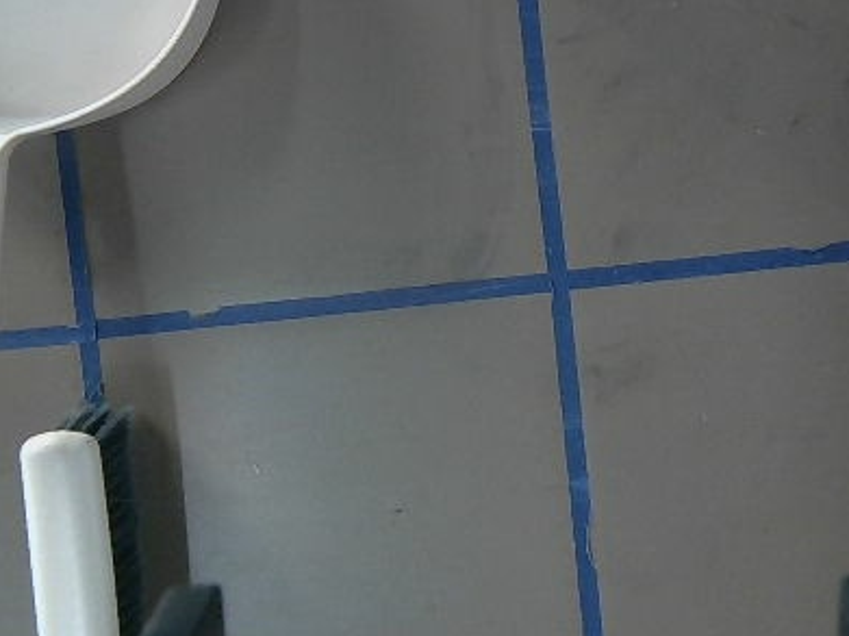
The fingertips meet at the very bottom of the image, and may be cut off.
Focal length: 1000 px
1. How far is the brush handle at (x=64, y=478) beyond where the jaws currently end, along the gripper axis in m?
0.303
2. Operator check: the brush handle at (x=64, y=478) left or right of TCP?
left
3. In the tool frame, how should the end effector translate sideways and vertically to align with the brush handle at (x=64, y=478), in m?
0.194 left / 0.082 down
